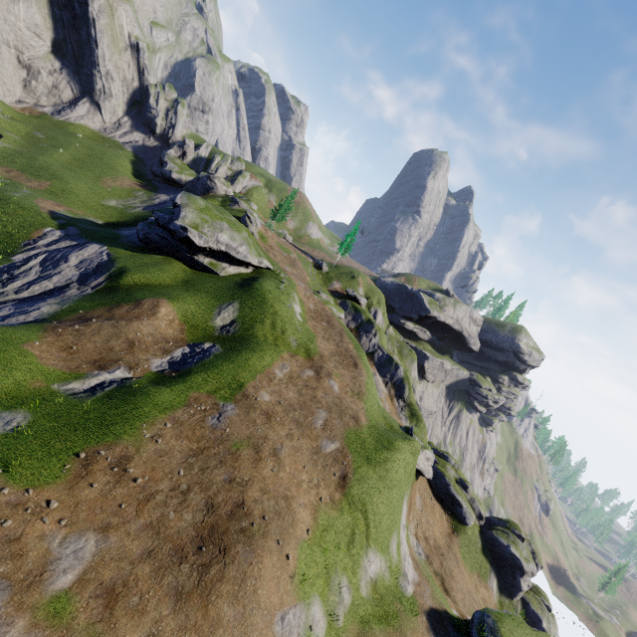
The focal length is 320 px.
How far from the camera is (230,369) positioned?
2441cm

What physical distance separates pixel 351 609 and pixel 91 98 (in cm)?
9016

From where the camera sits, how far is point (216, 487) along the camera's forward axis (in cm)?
1642

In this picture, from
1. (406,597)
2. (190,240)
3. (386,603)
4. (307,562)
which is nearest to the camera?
(307,562)

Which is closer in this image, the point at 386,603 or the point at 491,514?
the point at 386,603

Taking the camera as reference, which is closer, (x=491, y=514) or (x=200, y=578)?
(x=200, y=578)

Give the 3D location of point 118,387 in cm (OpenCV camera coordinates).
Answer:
(-1248, 433, 1992)

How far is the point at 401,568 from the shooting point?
2408 centimetres

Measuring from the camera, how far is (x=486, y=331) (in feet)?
254

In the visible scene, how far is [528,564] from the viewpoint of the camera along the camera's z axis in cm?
3369

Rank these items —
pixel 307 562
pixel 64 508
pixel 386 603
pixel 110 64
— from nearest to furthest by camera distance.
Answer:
1. pixel 64 508
2. pixel 307 562
3. pixel 386 603
4. pixel 110 64

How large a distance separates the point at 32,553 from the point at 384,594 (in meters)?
19.7

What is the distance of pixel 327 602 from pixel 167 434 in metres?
12.4

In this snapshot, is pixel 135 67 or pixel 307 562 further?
pixel 135 67

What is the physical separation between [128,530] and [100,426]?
18.9 ft

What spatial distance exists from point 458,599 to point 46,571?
98.8 ft

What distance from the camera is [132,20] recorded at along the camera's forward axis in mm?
66750

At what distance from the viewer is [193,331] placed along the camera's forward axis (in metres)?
29.1

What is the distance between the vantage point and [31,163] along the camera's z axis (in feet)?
157

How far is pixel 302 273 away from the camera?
2031 inches

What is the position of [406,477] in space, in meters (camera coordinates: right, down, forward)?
(7.49, 13.50, 27.08)

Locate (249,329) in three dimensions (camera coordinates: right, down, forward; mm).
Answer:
(-6689, 1107, 30797)

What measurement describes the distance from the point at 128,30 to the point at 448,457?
99.2 meters
